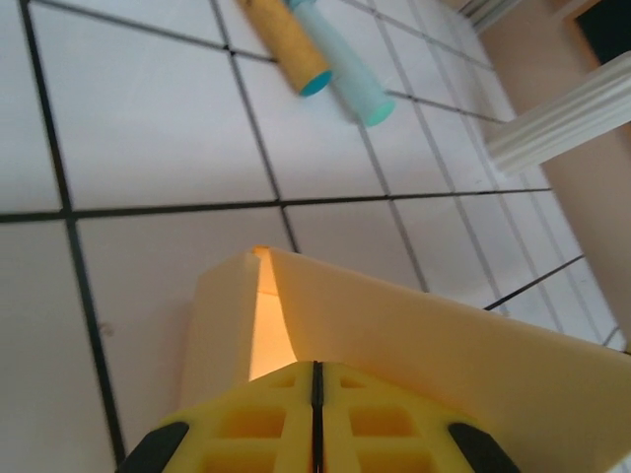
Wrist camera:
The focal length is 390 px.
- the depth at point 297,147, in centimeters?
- About 24 cm
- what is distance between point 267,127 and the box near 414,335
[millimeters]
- About 171 mm
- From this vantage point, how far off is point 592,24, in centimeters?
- About 55 cm
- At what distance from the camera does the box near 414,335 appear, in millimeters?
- About 86 mm
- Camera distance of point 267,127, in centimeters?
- About 23 cm
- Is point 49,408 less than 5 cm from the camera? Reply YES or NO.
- NO
